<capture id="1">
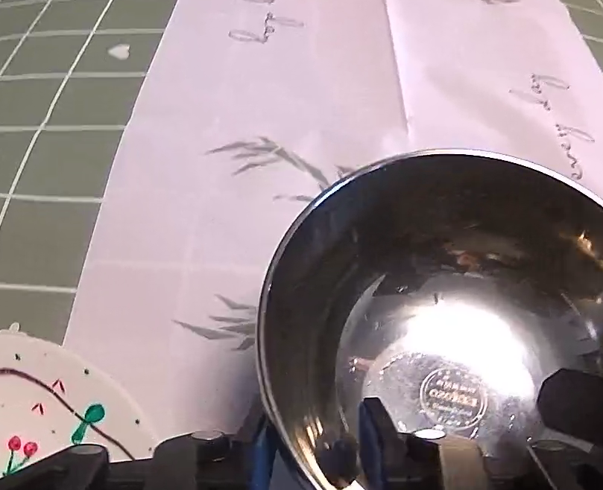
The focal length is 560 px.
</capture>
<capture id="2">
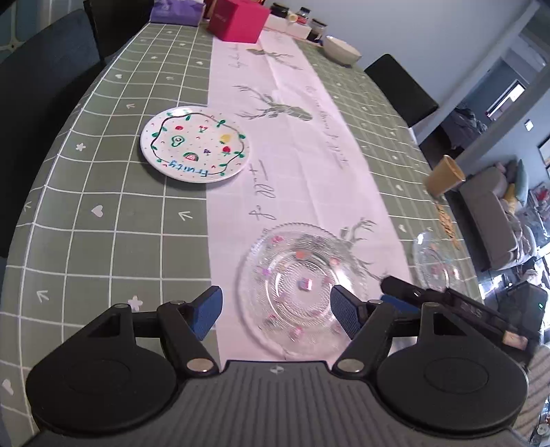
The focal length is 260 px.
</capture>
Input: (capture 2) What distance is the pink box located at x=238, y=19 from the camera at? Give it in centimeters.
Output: 48.5
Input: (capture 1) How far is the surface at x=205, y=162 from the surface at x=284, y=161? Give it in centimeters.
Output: 3.7
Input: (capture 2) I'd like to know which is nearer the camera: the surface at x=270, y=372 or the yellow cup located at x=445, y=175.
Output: surface at x=270, y=372
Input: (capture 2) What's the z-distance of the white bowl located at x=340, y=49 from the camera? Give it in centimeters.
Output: 69.4
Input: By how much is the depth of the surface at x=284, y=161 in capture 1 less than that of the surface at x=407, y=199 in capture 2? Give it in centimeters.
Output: 20.0
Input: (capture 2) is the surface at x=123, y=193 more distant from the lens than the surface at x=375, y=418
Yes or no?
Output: Yes.
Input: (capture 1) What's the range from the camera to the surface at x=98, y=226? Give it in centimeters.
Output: 23.3
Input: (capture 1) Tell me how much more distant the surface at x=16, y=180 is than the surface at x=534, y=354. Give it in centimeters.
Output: 7.6
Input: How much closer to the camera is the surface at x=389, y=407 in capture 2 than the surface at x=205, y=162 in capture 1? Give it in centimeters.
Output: 21.3
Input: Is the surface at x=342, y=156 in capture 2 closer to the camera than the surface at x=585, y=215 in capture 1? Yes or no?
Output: No.
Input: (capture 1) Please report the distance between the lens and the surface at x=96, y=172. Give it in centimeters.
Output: 25.0
